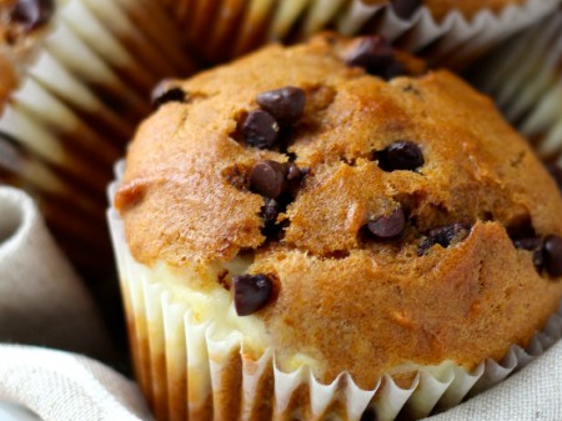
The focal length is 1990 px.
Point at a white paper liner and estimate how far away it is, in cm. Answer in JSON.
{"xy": [265, 386], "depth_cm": 30.0}
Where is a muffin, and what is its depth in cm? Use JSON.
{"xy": [330, 246], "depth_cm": 30.1}
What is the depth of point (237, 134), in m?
0.31
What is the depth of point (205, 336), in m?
0.30
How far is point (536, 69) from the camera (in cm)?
36.0
